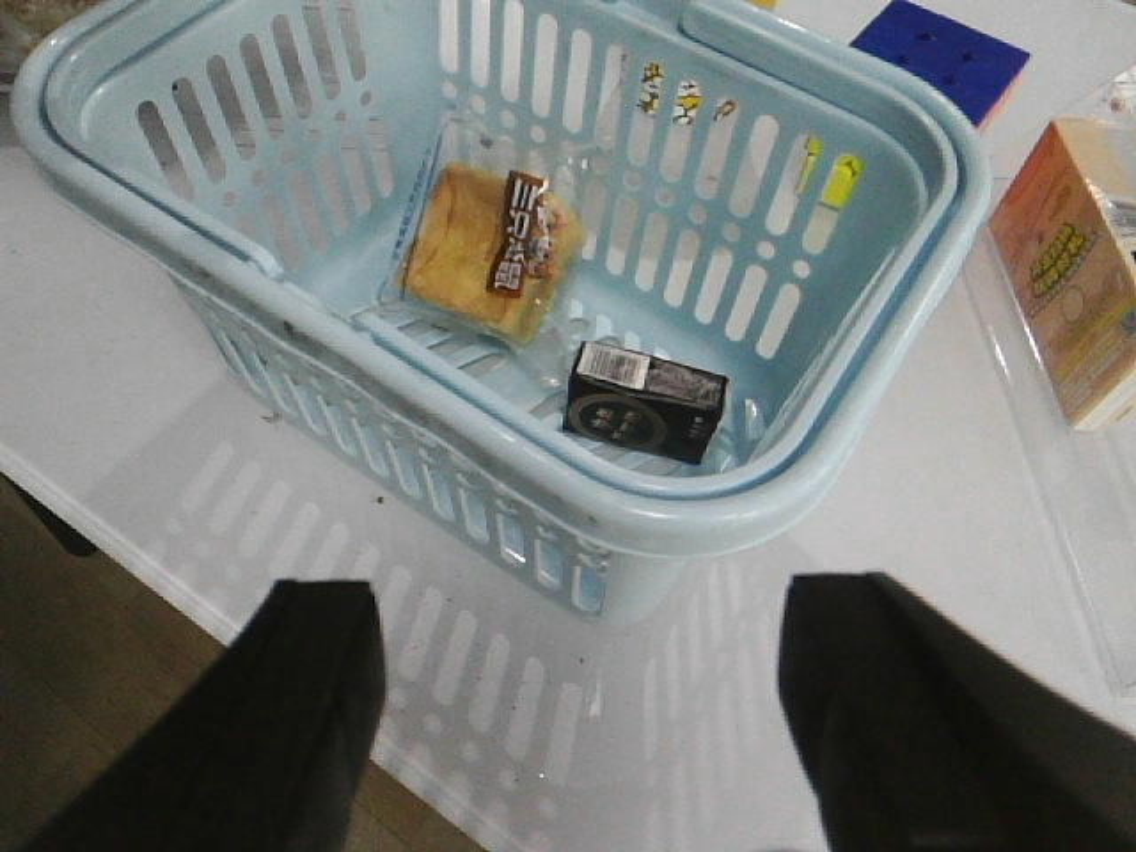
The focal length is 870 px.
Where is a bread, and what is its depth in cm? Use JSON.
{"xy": [458, 244], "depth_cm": 44.7}
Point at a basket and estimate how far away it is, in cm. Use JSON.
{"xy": [787, 194], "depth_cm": 38.7}
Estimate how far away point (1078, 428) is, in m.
0.47
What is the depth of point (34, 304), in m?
0.48
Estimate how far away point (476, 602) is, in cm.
40.7
